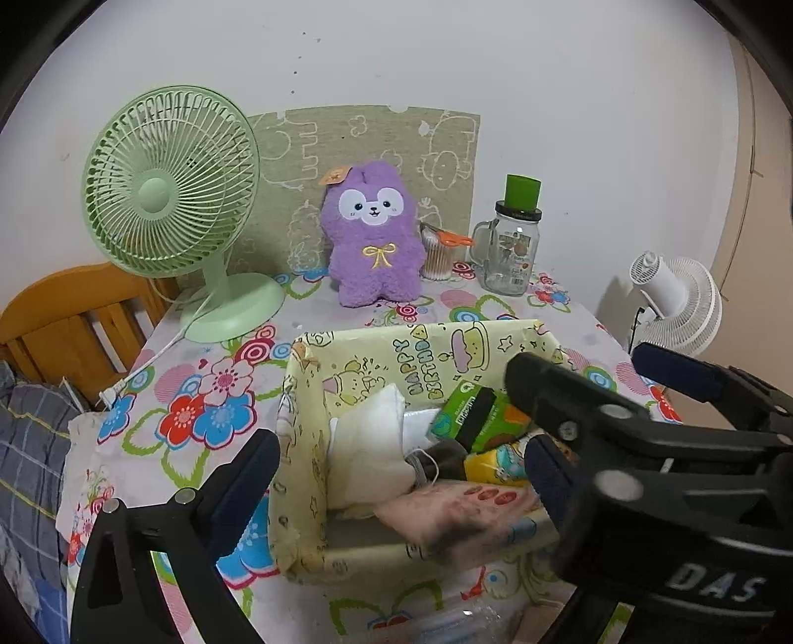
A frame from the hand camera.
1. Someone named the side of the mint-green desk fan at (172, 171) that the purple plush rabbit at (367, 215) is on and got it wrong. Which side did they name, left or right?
left
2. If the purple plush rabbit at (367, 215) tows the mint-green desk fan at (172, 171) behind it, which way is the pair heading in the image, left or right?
right
